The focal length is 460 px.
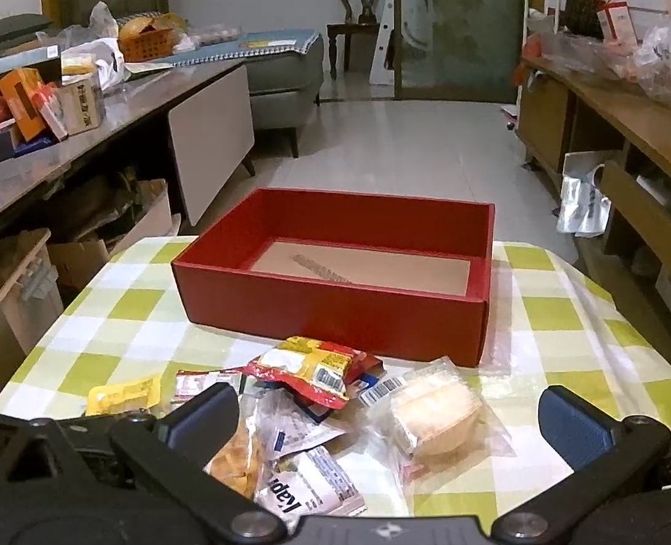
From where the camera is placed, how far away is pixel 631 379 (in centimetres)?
35.0

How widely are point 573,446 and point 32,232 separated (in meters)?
0.76

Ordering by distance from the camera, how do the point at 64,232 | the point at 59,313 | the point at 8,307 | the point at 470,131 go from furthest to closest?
1. the point at 470,131
2. the point at 64,232
3. the point at 59,313
4. the point at 8,307

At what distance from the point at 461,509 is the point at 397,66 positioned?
2.57 metres

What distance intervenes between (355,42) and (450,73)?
1.20 metres

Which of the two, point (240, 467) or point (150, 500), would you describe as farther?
point (240, 467)

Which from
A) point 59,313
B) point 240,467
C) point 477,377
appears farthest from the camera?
point 59,313

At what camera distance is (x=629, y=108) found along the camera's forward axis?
0.68 m

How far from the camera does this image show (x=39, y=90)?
62.5 cm

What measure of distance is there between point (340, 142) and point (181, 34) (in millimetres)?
823

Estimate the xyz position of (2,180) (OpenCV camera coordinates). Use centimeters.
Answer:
(-48.3, -13.1, 52.1)

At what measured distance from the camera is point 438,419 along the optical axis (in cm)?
28.0

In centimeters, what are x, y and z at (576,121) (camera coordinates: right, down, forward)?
(59.8, -38.8, 100.0)

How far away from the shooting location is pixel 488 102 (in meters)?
2.35

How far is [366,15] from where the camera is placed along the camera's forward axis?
3.21 metres

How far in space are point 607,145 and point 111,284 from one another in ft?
3.77

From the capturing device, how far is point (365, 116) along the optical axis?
7.055ft

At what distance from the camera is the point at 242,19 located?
335.3cm

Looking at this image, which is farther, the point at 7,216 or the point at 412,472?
the point at 7,216

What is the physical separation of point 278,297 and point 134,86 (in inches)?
40.24

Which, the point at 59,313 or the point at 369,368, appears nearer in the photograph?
the point at 369,368

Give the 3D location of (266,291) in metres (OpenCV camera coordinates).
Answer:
(-0.060, 0.016, 0.392)

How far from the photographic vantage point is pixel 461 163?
1545 millimetres
